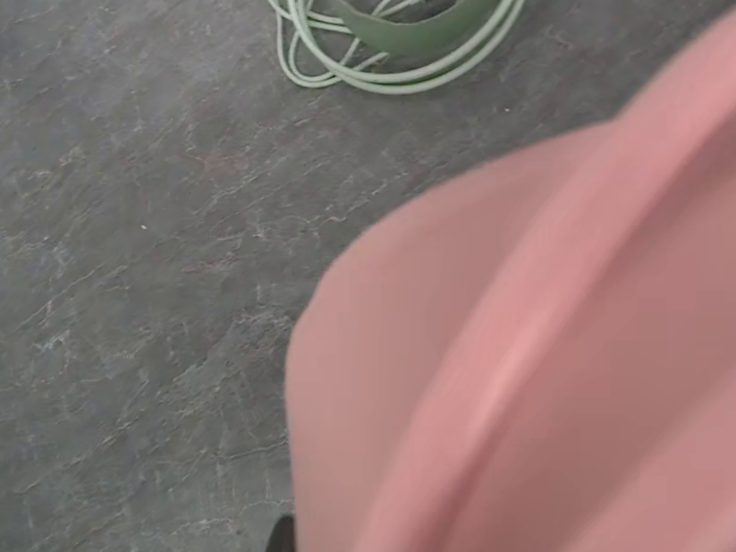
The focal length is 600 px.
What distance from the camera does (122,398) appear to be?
0.441 metres

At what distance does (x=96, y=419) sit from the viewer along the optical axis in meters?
0.444

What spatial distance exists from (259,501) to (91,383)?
0.161m

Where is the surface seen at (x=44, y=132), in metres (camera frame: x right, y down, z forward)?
(-0.305, -0.126, 0.527)

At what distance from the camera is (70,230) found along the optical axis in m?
0.492

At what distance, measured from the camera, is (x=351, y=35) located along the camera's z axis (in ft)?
1.499

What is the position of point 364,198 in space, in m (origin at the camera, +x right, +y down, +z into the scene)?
(-0.005, -0.054, 0.424)

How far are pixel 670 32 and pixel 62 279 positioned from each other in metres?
0.482

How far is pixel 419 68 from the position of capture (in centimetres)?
39.2

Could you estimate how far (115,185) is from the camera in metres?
0.489

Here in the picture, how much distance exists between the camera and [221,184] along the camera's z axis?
46.0 cm

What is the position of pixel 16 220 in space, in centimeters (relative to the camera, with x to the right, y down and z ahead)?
(-31.7, -4.8, 51.2)

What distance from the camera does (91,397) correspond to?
1.475 ft

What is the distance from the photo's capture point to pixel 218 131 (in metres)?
0.472

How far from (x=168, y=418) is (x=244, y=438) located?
6.2 centimetres
